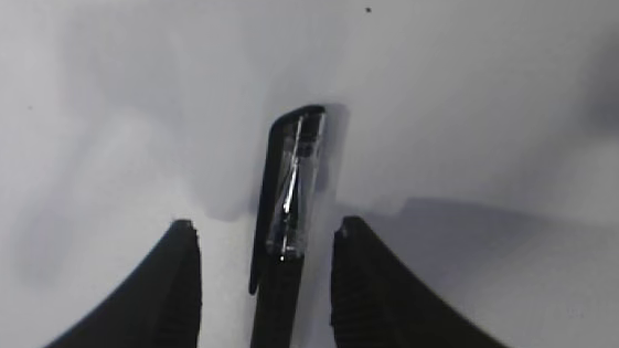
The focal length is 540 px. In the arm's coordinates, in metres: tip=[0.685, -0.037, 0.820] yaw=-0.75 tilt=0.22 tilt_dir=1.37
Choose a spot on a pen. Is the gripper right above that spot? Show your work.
Pen: at (286, 241)
Going straight down, the gripper lands at: (269, 206)
Gap right in the image ≈ 0.004 m
Gap up in the image ≈ -0.009 m
Image right, in the arm's axes = (cos(yaw), sin(yaw)) = (cos(-0.75), sin(-0.75)) = (0.732, -0.682)
Image up, in the arm's axes = (-sin(yaw), cos(yaw)) = (0.682, 0.732)
Move = gap right × image right + gap up × image up = 0.004 × (0.732, -0.682) + (-0.009) × (0.682, 0.732) = (-0.003, -0.009) m
Target = tip + move = (0.685, -0.037) + (-0.003, -0.009) = (0.682, -0.046) m
Distance to move = √((-0.003)² + (-0.009)²) = 0.009 m
Lined up (within 0.02 m)? 0.009 < 0.02, so yes
